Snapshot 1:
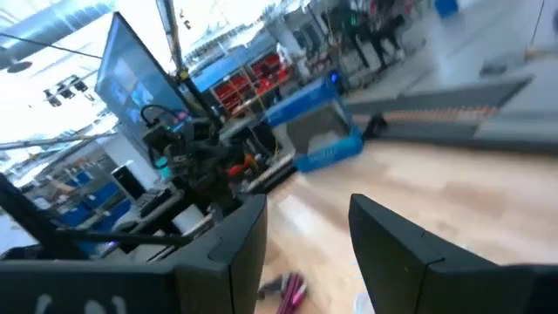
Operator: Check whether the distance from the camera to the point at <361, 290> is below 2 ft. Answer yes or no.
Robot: Yes
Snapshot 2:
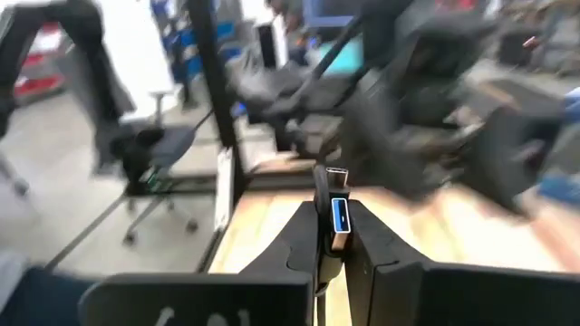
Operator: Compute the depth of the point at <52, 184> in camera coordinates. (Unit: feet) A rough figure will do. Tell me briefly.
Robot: The point at <52, 184> is at a depth of 8 ft.
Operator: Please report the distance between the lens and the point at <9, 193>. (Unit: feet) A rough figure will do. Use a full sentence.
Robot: Along the camera's viewing axis, the point at <9, 193> is 8 ft out.
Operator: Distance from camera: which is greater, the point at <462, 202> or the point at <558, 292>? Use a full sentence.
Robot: Checking the point at <462, 202> against the point at <558, 292>, the farther from the camera turns out to be the point at <462, 202>.
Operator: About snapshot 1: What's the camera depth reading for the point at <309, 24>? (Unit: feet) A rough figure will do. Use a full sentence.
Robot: The point at <309, 24> appears at a camera distance of 15 ft.
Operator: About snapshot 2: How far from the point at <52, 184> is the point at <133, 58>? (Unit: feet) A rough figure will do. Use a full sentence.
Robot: The point at <133, 58> and the point at <52, 184> are 6 ft apart.
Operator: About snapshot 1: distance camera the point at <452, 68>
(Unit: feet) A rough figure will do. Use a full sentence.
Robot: The photo places the point at <452, 68> at a depth of 11 ft.
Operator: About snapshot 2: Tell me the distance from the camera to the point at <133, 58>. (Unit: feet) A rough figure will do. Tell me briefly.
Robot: The camera depth at the point at <133, 58> is 12 ft.
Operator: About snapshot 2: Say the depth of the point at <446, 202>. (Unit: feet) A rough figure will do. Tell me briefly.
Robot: The point at <446, 202> sits 2 ft from the camera.
